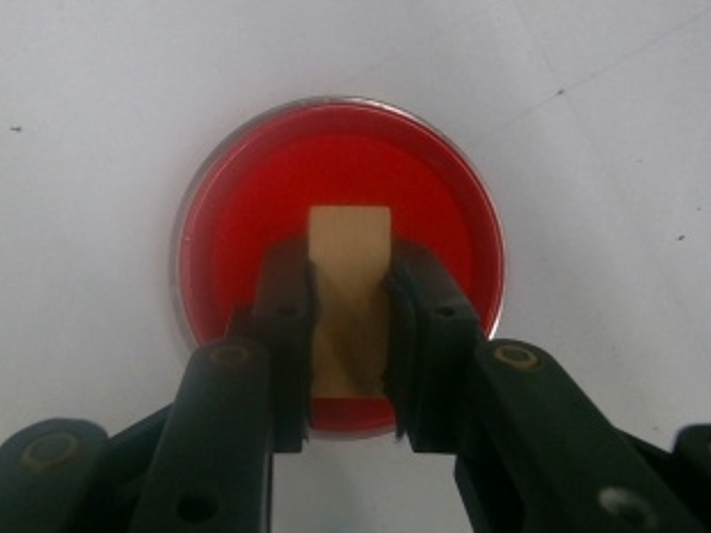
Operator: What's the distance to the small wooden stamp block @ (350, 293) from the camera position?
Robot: That's 93 millimetres.
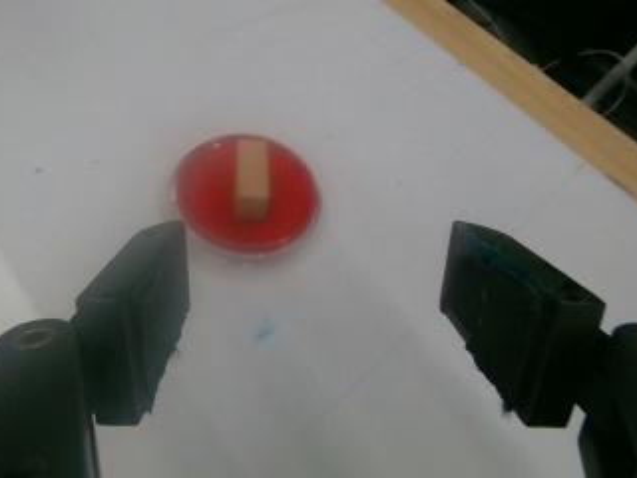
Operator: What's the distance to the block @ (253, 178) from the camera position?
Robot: That's 204 millimetres.
